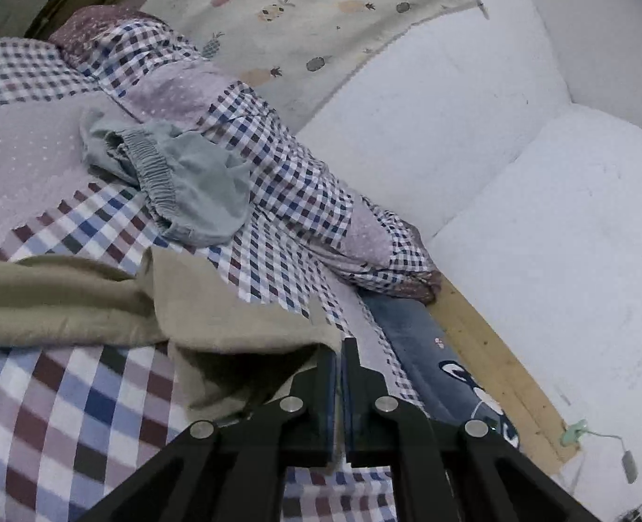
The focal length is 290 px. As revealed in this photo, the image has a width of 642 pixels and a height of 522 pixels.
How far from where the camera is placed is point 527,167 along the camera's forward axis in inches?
59.88

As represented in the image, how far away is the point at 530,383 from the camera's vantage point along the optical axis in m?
0.886

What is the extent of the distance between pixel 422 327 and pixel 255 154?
956 mm

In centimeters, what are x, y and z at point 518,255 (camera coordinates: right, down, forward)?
(105.6, -4.0, 129.0)

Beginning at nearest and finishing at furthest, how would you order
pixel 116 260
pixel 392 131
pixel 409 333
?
pixel 116 260, pixel 409 333, pixel 392 131

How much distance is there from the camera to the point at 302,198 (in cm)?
95.7

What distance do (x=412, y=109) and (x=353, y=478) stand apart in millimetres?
1563

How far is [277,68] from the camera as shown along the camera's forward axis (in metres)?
1.094

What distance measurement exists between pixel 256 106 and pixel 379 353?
3.113ft

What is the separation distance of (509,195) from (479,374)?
1.142 meters

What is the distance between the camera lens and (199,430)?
6.2 cm

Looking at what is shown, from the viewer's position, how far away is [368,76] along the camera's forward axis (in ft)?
3.916

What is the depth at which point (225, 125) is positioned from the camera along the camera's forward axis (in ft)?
2.441

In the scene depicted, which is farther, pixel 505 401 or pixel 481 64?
pixel 481 64

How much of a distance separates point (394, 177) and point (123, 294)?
1.507 m

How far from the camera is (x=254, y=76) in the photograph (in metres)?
1.087

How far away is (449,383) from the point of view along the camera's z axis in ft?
2.871

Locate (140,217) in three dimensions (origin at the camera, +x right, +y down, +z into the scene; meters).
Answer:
(-0.287, -0.071, 0.391)

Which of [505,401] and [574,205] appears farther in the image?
[574,205]

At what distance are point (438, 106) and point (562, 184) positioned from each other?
0.918 metres

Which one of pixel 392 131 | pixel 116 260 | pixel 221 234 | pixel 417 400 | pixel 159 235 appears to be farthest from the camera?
pixel 392 131

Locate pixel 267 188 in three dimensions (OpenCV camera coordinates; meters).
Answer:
(-0.173, -0.233, 0.906)

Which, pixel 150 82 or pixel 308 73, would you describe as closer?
pixel 150 82
